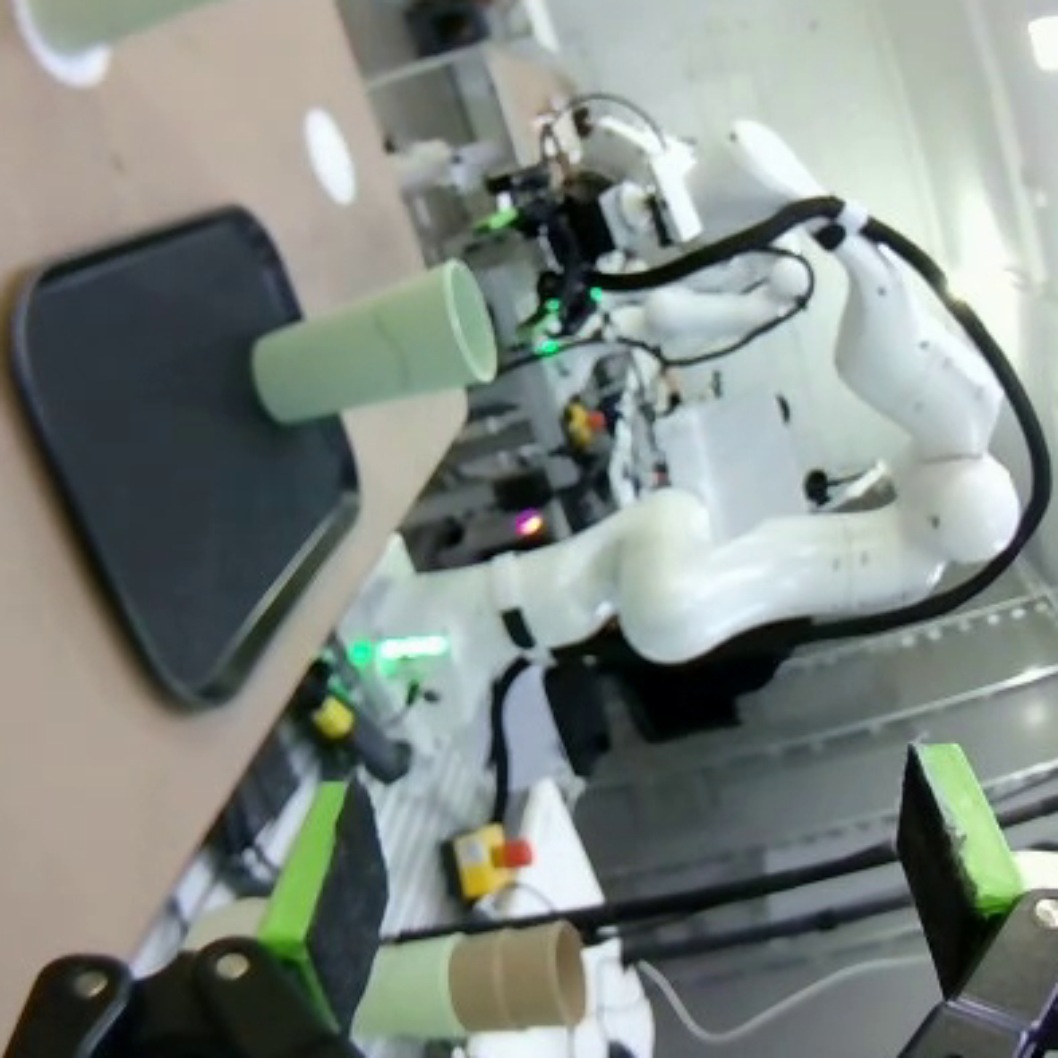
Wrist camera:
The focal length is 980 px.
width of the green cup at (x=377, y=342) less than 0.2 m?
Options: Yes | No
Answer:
Yes
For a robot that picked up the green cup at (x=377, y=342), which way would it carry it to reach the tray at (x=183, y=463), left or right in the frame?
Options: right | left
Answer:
left
